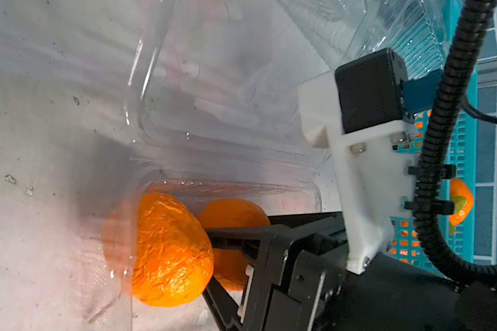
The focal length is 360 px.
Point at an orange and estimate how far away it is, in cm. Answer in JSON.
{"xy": [174, 247], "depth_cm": 16.3}
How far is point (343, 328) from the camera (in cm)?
15.7
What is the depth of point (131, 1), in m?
0.200
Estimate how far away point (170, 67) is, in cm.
22.3
